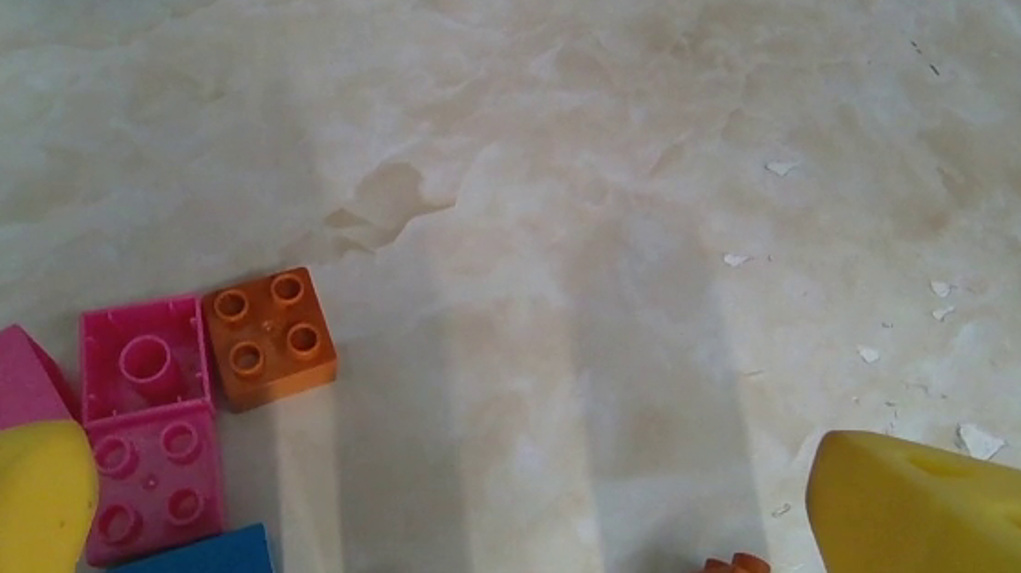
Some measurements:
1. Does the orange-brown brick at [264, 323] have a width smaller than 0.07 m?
Yes
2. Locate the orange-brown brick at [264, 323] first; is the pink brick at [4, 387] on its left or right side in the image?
left
